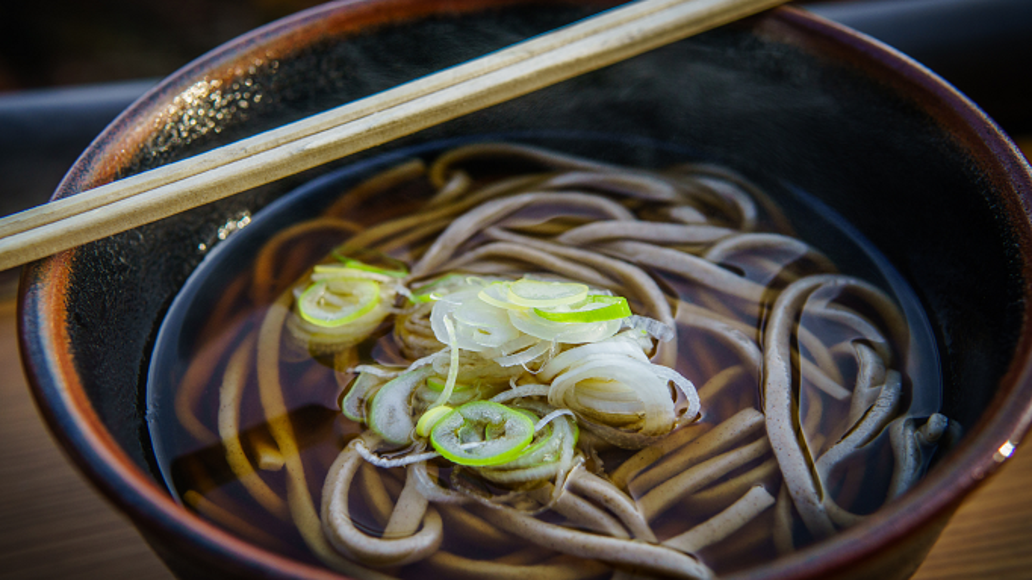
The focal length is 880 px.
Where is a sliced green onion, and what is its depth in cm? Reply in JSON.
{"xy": [483, 433], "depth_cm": 16.4}
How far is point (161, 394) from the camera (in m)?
0.181
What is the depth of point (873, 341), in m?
0.189
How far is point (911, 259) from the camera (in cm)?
19.4
